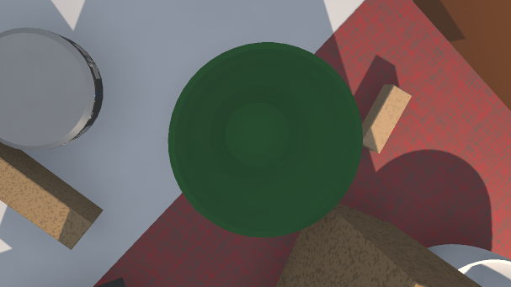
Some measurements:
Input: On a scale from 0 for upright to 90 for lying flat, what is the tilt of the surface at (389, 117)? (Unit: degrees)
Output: roughly 90°
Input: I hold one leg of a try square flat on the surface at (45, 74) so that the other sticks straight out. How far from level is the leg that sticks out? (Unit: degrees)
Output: roughly 90°
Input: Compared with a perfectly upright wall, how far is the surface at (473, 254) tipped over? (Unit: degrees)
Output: roughly 3°
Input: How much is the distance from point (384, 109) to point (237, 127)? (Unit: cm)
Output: roughly 11.7 cm
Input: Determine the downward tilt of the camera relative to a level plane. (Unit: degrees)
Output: roughly 79°
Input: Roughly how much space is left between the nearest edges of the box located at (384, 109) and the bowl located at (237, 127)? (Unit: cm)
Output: roughly 3.1 cm
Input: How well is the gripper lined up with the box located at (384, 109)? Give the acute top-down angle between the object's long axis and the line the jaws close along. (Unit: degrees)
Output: roughly 62°
